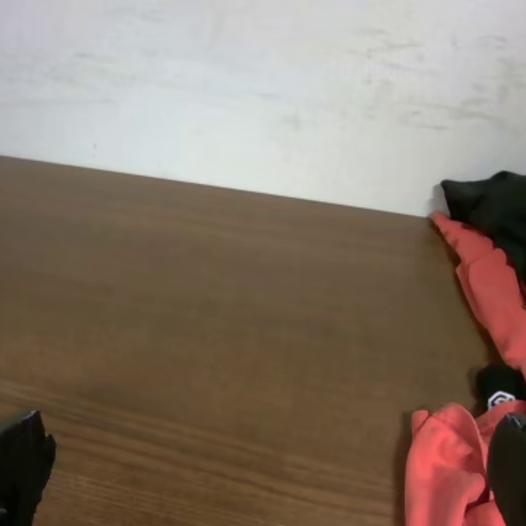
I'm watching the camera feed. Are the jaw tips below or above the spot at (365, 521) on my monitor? Above.
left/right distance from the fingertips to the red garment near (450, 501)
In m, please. Right 0.095 m.
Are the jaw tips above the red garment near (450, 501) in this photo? Yes.
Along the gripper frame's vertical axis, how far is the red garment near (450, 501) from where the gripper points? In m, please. Down 0.147 m.
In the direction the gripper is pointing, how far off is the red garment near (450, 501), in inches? 4.0 in.
